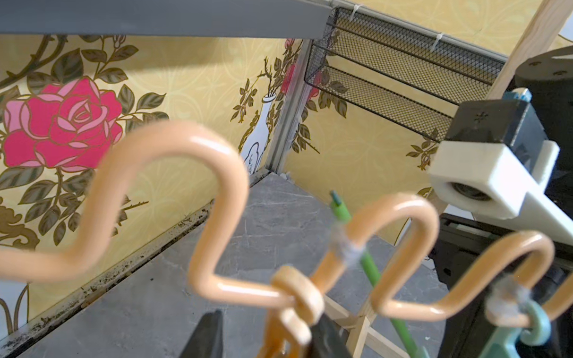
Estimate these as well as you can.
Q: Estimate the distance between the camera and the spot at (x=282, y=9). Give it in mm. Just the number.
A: 269
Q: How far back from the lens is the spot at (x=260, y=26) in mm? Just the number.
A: 247
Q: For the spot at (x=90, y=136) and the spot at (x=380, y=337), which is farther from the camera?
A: spot at (x=380, y=337)
